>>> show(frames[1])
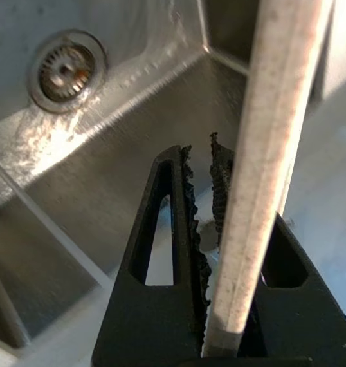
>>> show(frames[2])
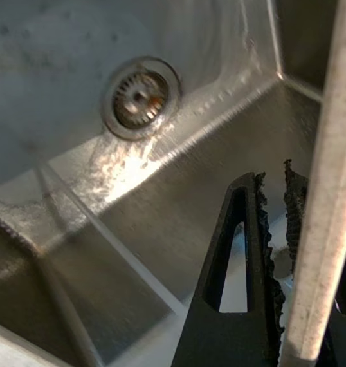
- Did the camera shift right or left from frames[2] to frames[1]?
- right
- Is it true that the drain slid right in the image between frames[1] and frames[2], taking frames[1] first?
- yes
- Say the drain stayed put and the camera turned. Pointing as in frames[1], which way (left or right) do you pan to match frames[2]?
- left
